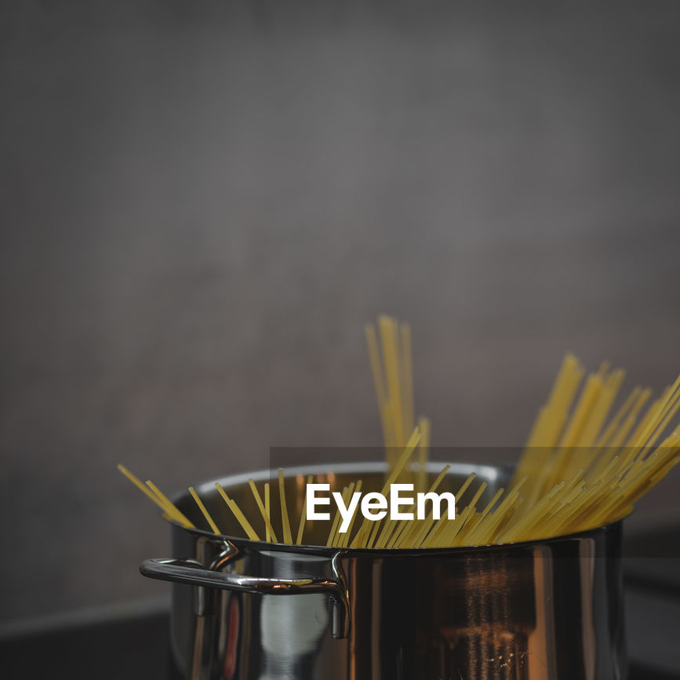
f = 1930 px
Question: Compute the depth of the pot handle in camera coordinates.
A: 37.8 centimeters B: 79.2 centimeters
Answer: B: 79.2 centimeters

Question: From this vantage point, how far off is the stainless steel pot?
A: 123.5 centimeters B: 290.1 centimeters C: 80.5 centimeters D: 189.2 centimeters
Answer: C: 80.5 centimeters

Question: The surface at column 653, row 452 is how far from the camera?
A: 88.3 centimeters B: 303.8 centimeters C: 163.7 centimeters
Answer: A: 88.3 centimeters

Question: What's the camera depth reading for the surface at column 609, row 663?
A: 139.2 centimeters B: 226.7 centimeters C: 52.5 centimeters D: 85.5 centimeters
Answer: D: 85.5 centimeters

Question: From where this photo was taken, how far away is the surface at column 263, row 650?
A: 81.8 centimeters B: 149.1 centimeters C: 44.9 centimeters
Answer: A: 81.8 centimeters

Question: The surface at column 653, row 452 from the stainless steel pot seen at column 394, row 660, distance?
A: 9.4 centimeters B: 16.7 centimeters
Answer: B: 16.7 centimeters

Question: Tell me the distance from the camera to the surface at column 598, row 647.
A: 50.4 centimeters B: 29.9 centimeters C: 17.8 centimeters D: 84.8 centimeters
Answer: D: 84.8 centimeters

